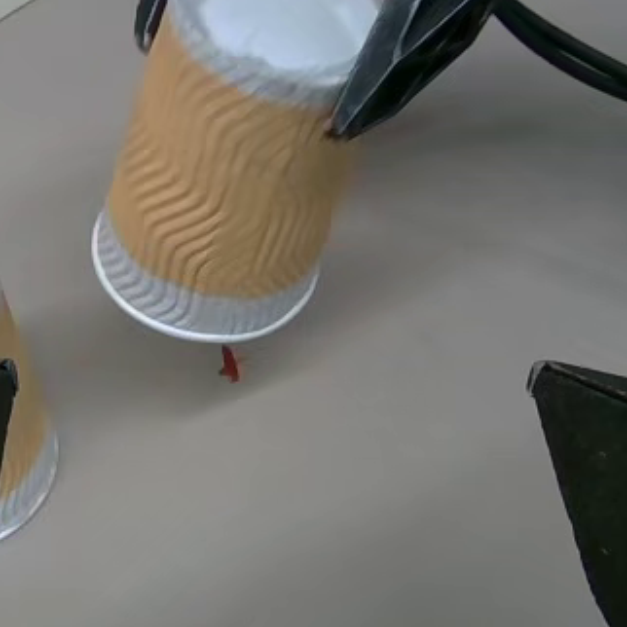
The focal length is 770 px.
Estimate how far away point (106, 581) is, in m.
0.23
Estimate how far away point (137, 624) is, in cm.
22.4
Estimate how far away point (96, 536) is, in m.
0.24
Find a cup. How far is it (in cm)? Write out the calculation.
Position in the image: (213, 224)
Edges: (134, 113), (346, 180)
Size in pixels = √((346 - 134)² + (180 - 113)²) = 222 px
True size ≈ 5.8 cm
Distance from the camera = focal length · true size / size in pixels = 770 · 5.8 / 222 = 20.1 cm
